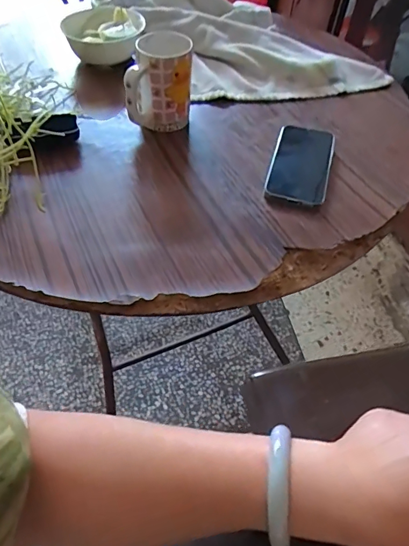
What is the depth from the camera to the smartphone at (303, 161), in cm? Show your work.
Opposite edges: (307, 128), (292, 203)
Actual size across the view: about 10.8 cm
Size in pixels = sqrt((307 - 292)^2 + (203 - 128)^2) = 76 px
Focal length: about 420 px
Depth = focal length * actual size / size in pixels = 420 * 10.8 / 76 = 59.7 cm
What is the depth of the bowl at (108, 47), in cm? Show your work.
Opposite edges: (60, 28), (145, 28)
Actual size across the view: about 15.8 cm
Size in pixels = 145 - 60 = 85 px
Depth = focal length * actual size / size in pixels = 420 * 15.8 / 85 = 78.1 cm
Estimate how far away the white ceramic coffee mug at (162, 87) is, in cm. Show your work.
Opposite edges: (160, 30), (154, 131)
Actual size across the view: about 15.1 cm
Size in pixels = sqrt((160 - 154)^2 + (131 - 30)^2) = 101 px
Depth = focal length * actual size / size in pixels = 420 * 15.1 / 101 = 62.8 cm
